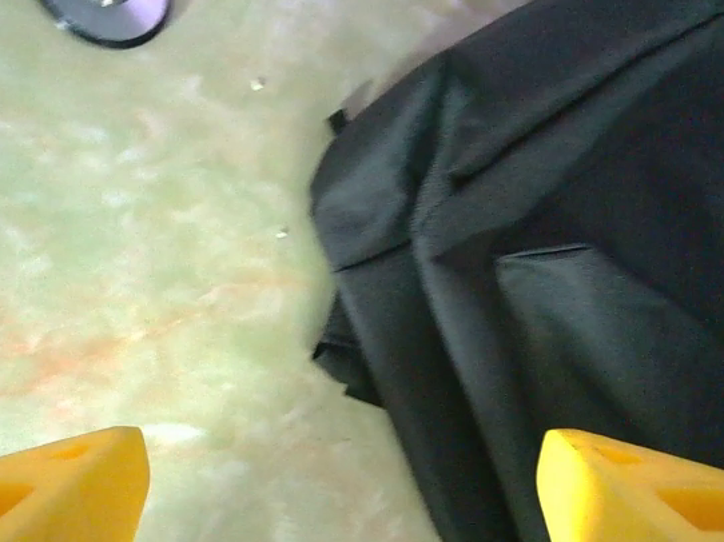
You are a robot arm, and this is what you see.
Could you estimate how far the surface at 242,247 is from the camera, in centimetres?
Close to 20.7 cm.

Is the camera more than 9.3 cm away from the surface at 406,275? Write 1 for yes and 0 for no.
1

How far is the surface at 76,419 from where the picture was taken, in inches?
Maybe 6.8 in.

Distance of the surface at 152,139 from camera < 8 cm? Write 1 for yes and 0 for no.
0

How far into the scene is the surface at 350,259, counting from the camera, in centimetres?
Approximately 20.3 cm.

